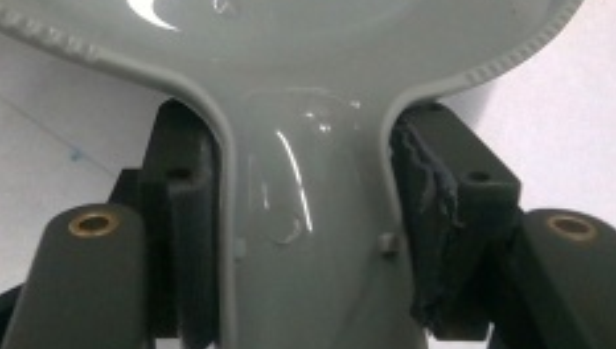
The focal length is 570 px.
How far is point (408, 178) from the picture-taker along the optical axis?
0.09 meters

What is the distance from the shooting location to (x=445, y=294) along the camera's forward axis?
0.09m

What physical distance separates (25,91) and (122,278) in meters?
0.09

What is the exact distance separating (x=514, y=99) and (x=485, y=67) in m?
0.08

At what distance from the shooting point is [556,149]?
0.604 feet

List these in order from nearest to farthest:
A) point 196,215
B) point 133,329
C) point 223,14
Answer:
point 133,329 < point 196,215 < point 223,14

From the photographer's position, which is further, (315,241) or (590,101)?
(590,101)

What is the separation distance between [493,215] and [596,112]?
0.13 metres

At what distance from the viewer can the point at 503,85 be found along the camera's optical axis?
182mm

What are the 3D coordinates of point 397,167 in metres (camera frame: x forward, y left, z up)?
(0.098, -0.015, 0.001)

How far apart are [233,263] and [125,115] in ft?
0.23

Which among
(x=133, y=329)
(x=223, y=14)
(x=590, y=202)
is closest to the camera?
(x=133, y=329)

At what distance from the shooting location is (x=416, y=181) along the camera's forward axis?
9.2cm

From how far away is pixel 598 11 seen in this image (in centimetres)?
20.5

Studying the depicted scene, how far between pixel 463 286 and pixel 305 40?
0.214ft

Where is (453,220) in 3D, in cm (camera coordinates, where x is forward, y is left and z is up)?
(8.1, -2.0, -0.6)

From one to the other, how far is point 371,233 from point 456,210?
16 millimetres

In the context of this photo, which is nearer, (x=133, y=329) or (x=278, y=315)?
(x=133, y=329)

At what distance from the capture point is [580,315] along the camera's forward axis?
2.56 inches

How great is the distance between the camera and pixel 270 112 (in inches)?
3.91

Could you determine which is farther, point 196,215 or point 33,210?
point 33,210

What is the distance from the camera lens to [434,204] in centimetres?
8.5

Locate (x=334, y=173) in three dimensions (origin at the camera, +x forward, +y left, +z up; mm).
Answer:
(96, -4, 0)
